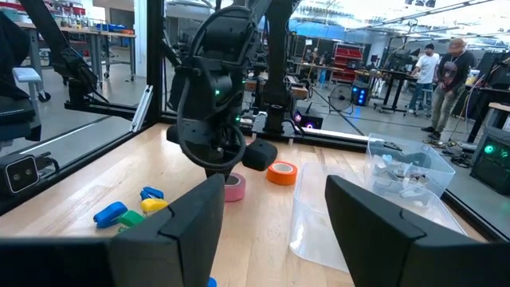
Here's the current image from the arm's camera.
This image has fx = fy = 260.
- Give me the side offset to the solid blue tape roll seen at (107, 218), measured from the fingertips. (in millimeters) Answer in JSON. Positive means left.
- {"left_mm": 202}
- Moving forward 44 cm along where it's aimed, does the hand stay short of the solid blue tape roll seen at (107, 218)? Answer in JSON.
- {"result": false}
